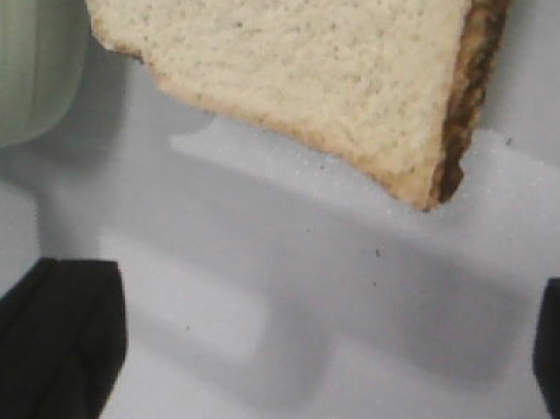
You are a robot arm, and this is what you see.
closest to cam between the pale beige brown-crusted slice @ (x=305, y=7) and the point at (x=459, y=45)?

The point at (x=459, y=45) is in front.

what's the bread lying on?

it's lying on a plain whitish surface.

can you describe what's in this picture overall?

a pale slice with a brown crust, which looks like bread, is lying on a whitish surface with some shadows and a few dark crumbs. part of a smooth light green object shows in the top left corner. dark gripper fingers poke in at the lower left and right edges.

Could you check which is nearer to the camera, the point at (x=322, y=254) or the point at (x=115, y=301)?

Going with the point at (x=115, y=301).

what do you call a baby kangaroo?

a joey

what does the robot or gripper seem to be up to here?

it looks like the open gripper may be moving in to pick up the bread, though it isn't holding it yet.

